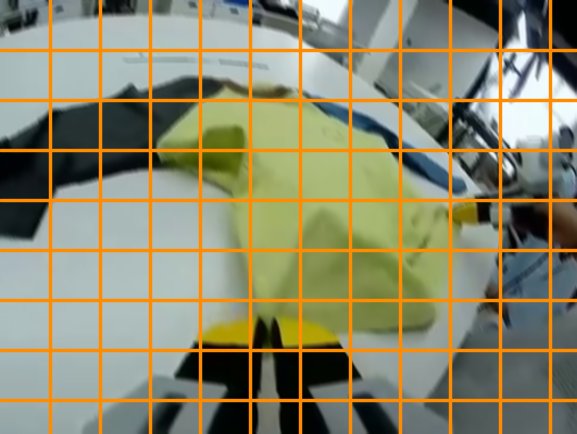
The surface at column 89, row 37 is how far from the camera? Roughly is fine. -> 35 cm.
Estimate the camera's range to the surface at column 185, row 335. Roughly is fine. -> 13 cm.
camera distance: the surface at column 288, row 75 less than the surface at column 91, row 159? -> No.
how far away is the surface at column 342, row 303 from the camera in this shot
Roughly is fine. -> 16 cm.
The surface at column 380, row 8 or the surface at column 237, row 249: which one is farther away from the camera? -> The surface at column 380, row 8.
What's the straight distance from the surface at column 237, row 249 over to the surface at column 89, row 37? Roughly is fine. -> 63 cm.
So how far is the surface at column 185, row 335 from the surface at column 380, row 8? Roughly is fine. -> 485 cm.
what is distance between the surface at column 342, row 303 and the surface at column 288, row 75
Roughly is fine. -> 47 cm.
